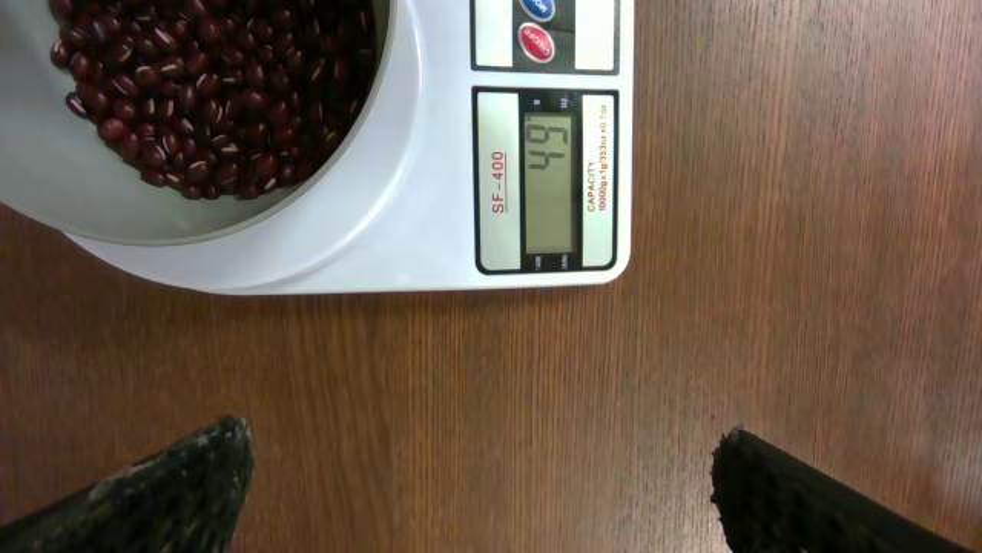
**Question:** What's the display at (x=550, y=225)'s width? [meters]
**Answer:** about 0.018 metres

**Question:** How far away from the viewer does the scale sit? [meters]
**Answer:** about 0.185 metres

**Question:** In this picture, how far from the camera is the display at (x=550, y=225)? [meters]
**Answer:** about 0.192 metres

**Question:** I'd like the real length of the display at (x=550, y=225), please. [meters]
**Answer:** about 0.052 metres

